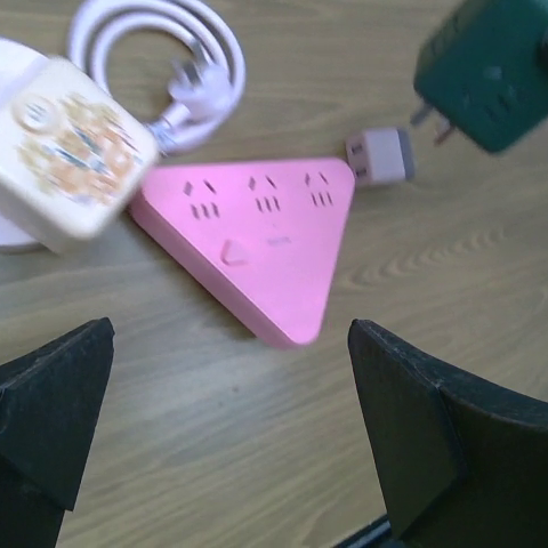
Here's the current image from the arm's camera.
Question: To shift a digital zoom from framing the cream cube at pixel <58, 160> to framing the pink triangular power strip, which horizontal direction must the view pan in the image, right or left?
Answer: right

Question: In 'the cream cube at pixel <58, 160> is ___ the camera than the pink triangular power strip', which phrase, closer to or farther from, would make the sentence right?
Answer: closer to

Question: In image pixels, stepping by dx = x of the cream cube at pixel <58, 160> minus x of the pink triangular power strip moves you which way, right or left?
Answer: left

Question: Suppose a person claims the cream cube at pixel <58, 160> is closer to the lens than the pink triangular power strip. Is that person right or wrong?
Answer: right

